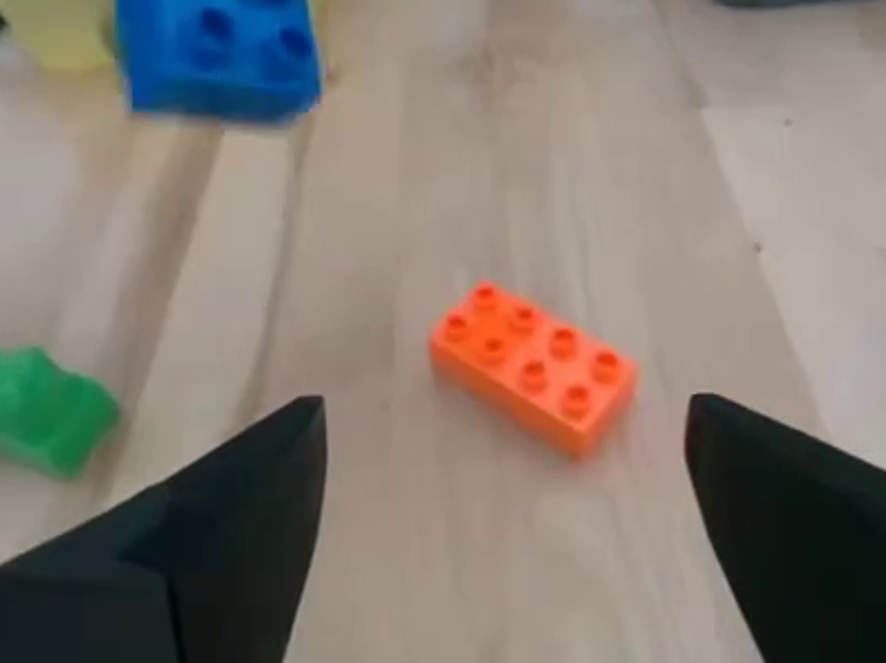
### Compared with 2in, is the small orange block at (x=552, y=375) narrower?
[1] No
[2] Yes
[2] Yes

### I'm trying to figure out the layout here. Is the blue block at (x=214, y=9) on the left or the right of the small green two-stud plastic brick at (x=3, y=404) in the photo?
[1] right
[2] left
[1] right

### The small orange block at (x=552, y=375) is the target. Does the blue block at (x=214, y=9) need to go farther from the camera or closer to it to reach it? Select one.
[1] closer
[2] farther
[2] farther

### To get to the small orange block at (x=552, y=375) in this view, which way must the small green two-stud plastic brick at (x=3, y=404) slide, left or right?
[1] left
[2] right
[2] right

